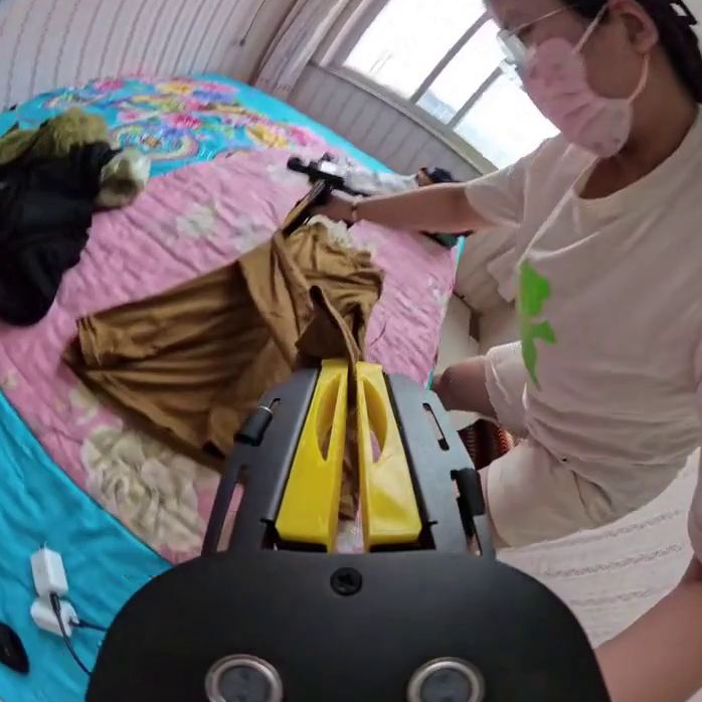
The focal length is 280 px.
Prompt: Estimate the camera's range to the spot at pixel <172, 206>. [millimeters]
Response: 517mm.

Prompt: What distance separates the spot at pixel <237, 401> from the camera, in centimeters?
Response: 38.2cm.

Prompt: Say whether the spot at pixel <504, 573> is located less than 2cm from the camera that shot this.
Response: No.

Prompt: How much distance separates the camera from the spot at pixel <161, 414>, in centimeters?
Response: 31.7cm.

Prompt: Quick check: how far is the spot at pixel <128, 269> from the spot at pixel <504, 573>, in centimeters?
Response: 58.0cm.

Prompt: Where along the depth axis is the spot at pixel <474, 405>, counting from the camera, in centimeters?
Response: 76.3cm.

